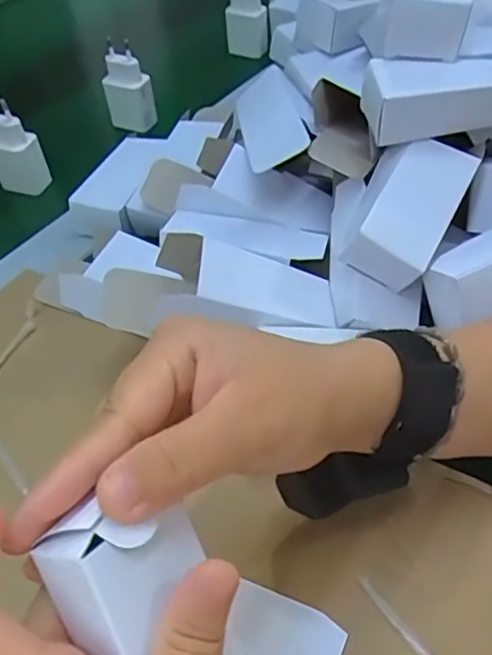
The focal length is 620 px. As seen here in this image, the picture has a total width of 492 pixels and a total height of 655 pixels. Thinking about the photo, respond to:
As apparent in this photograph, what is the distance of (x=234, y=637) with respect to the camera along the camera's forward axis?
0.918ft

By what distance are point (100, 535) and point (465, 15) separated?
0.340 m

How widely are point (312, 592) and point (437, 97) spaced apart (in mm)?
271

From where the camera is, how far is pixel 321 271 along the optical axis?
1.300 feet

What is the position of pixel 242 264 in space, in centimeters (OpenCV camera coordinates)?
(-0.2, -3.7, 36.7)

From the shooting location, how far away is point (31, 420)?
14.10 inches

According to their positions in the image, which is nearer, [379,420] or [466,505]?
[379,420]

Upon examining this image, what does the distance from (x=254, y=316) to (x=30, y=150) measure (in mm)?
289

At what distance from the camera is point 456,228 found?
1.363ft

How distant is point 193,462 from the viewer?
186 mm

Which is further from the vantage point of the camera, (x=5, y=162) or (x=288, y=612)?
(x=5, y=162)

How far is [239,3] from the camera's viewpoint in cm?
66.4

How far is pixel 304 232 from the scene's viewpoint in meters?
0.418

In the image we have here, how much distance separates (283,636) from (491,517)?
4.72 inches

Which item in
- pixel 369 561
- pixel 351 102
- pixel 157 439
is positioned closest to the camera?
pixel 157 439

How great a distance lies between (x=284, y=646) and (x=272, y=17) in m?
0.624

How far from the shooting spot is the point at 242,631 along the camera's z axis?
28.1cm

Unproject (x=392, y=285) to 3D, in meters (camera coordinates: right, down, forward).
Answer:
(0.087, -0.025, 0.363)

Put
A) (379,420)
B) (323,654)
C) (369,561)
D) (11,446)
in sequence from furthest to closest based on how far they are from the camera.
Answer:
(11,446)
(369,561)
(323,654)
(379,420)

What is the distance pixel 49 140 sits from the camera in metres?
2.667

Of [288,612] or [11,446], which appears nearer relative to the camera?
[288,612]

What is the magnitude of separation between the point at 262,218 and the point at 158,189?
0.296 feet

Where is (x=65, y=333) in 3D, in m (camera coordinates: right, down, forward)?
(-0.119, 0.004, 0.411)
